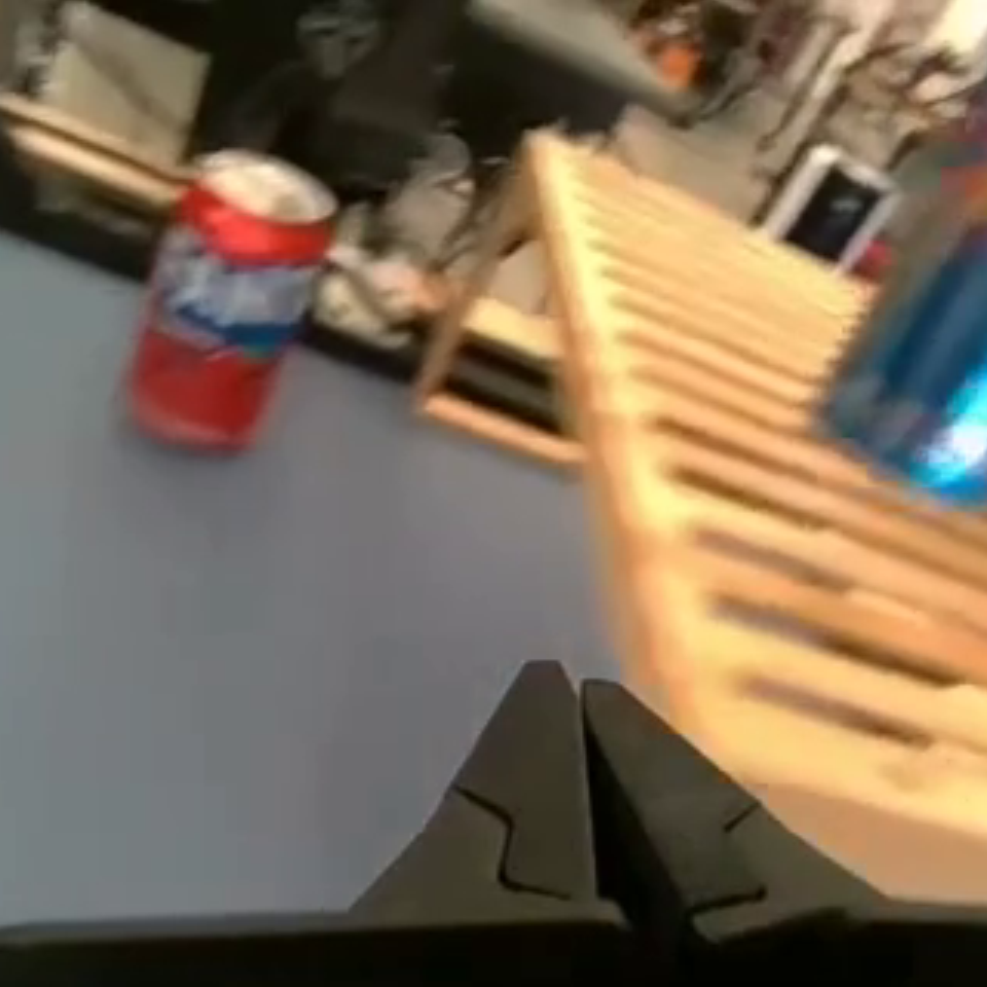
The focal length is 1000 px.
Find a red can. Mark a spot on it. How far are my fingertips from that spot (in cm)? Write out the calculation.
Where the fingertips would meet: pixel (578, 723), depth: about 10.9 cm
Red can: pixel (242, 254), depth: about 40.1 cm
Ahead = object depth - fingertip depth = 40.1 - 10.9 = 29.2 cm
Right of the fingertips: about -10.7 cm
Down from the fingertips: about -13.9 cm
Total distance = sqrt(ahead^2 + right^2 + down^2) = sqrt(29.2^2 + (-10.7)^2 + (-13.9)^2) = 34.1 cm
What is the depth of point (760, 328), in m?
0.411
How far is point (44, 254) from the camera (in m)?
0.534
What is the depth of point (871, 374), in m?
0.233
